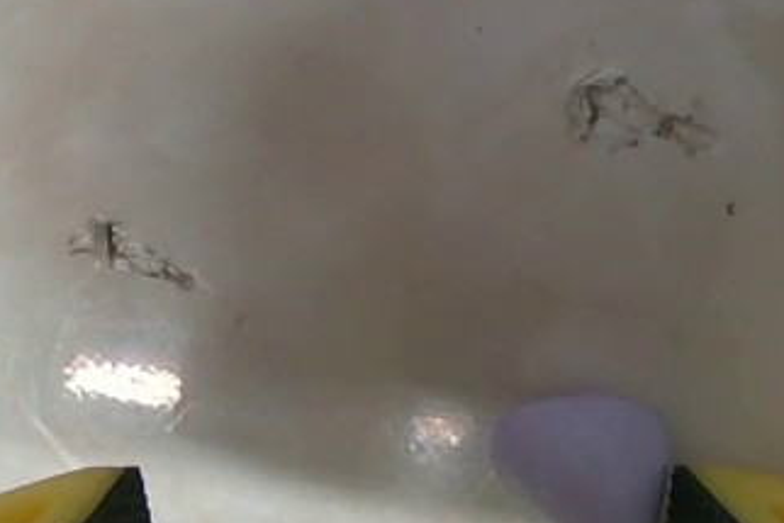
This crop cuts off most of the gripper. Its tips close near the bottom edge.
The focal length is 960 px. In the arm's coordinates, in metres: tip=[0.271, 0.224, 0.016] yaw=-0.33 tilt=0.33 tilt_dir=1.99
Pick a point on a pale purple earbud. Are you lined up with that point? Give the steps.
Pale purple earbud: at (580, 480)
Spot straight below the gripper: (427, 471)
Offset right in the picture ≈ 0.016 m
Offset up in the picture ≈ 0.000 m
Picture right, in the arm's axes = (cos(yaw), sin(yaw)) = (cos(-0.33), sin(-0.33)) = (0.946, -0.324)
Picture up, in the arm's axes = (-sin(yaw), cos(yaw)) = (0.324, 0.946)
Move = offset right * picture right + offset up * picture up = 0.016 * (0.946, -0.324) + 0.000 * (0.324, 0.946) = (0.015, -0.005) m
New position = tip + move = (0.271, 0.224) + (0.015, -0.005) = (0.286, 0.219) m
Length of the move = sqrt(0.015^2 + (-0.005)^2) = 0.016 m
Lined up (within 0.02 m)? 0.016 < 0.02, so yes
